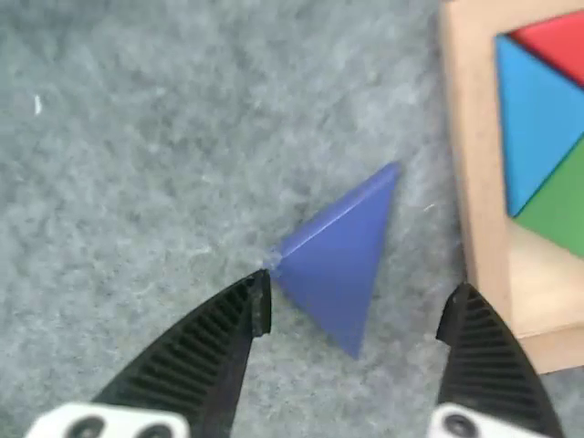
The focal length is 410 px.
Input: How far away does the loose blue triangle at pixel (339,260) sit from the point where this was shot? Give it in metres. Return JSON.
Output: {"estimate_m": 0.117}
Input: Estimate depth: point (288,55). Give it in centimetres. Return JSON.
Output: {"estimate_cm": 10.9}
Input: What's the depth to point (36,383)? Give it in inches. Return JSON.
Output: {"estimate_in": 6.0}
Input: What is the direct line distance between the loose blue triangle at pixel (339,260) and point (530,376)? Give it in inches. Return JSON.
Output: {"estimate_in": 2.0}
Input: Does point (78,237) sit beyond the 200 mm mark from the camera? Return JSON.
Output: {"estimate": false}
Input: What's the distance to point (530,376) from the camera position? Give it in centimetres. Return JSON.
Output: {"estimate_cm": 8.7}
